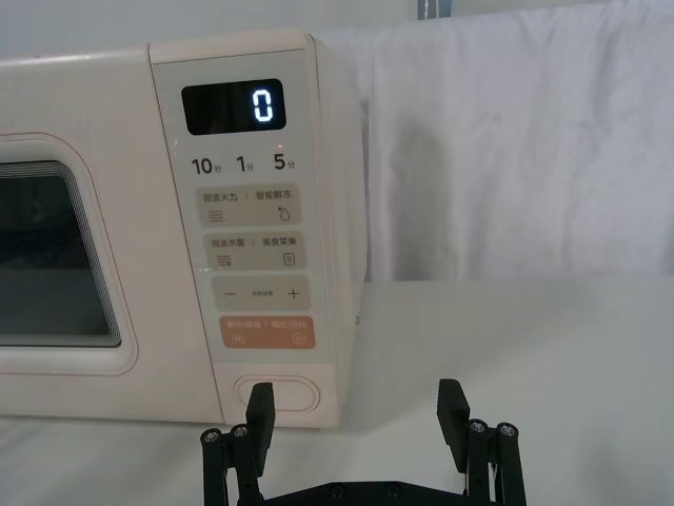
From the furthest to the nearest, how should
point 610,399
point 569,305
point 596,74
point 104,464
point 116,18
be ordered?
point 116,18
point 596,74
point 569,305
point 610,399
point 104,464

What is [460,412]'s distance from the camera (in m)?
0.153

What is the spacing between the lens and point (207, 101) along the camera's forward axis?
0.678 feet

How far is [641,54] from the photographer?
468 mm

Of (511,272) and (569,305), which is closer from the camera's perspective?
(569,305)

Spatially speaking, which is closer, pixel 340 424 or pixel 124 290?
pixel 124 290

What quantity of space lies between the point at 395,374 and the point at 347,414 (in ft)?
0.198

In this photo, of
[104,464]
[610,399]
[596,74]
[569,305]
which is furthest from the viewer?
[596,74]

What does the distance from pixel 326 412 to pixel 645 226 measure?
0.496 metres

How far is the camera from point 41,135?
0.225 metres

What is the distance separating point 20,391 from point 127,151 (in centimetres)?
21.0

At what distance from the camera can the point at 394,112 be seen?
1.700ft

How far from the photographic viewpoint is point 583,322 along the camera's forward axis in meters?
0.403

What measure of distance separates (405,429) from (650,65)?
1.619 ft

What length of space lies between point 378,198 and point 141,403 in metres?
0.379

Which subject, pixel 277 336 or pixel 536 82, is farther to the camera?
pixel 536 82

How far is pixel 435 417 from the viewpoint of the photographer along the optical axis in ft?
0.980

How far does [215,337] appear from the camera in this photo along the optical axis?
258 millimetres

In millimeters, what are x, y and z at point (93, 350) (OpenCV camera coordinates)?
(-166, 65, 281)

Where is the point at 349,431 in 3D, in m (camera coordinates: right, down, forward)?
(0.009, 0.124, 0.292)

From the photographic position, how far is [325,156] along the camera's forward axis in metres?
0.223

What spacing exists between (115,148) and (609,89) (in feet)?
1.741

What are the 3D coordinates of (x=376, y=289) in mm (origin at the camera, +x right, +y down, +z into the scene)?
(48, 41, 501)
